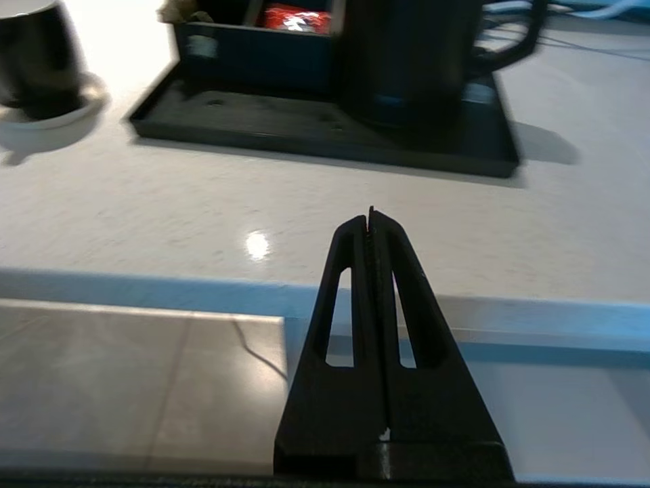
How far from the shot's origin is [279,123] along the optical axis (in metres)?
0.39

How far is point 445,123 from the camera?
393 millimetres

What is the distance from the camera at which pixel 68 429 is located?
1022 millimetres

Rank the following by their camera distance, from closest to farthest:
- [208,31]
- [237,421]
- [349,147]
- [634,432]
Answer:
[349,147], [208,31], [634,432], [237,421]

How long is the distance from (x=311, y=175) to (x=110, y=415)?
0.98m

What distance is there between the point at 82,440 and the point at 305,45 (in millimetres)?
1030

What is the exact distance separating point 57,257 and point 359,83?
0.28 m

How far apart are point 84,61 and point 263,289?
328 millimetres

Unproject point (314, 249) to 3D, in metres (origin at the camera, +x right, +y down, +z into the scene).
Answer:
(-0.007, 0.004, 0.293)

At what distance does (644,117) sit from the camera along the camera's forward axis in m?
0.44

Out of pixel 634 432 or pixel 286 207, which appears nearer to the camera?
pixel 286 207

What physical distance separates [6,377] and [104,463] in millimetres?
357

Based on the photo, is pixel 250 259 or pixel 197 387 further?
pixel 197 387

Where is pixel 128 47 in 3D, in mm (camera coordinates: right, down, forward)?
(-203, -204, 454)

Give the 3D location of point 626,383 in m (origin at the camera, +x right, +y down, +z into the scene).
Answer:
(0.520, 0.241, 0.734)

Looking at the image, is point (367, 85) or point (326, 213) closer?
point (326, 213)

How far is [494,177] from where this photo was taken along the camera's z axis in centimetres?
35.2

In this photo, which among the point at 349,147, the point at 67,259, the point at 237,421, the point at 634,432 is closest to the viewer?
the point at 67,259

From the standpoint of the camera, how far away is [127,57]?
44.1cm

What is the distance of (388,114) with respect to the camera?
0.40 m

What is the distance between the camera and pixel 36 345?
1150 millimetres

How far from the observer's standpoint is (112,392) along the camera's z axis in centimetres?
107.8

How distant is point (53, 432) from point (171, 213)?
39.07 inches
